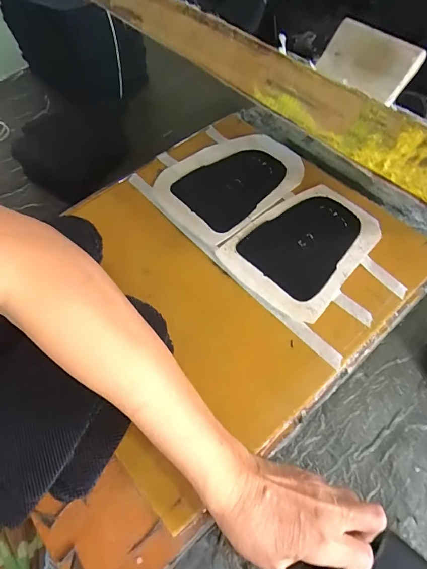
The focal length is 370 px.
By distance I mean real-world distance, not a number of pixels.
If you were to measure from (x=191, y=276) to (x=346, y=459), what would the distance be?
24.2 centimetres

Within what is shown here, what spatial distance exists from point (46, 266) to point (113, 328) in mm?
54

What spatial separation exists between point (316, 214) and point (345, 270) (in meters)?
0.083

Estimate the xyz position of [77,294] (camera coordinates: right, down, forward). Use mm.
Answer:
(-82, 6, 221)

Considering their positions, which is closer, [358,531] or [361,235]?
[358,531]

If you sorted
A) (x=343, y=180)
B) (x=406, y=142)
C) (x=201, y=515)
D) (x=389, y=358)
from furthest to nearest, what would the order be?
(x=343, y=180) → (x=389, y=358) → (x=201, y=515) → (x=406, y=142)

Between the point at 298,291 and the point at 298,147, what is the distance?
263 mm

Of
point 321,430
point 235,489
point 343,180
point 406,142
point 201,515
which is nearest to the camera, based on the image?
point 406,142

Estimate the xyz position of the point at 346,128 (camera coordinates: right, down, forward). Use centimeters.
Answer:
(7.5, -8.8, 20.5)

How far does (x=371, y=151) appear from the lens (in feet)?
0.653

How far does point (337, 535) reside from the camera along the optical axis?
0.846 feet

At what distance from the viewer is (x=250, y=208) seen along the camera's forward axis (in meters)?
0.450

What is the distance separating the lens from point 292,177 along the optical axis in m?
0.480

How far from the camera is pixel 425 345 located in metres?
0.414

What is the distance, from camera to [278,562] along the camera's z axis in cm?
25.4

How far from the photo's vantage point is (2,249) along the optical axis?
0.205 metres

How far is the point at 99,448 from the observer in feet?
0.903

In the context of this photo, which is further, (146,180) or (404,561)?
(146,180)

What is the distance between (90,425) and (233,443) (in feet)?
0.361

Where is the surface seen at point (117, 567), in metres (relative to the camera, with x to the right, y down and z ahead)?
(-0.073, 0.215, 0.279)

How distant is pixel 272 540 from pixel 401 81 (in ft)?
1.445

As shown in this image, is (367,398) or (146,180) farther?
(146,180)

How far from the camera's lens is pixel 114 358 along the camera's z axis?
0.230 m
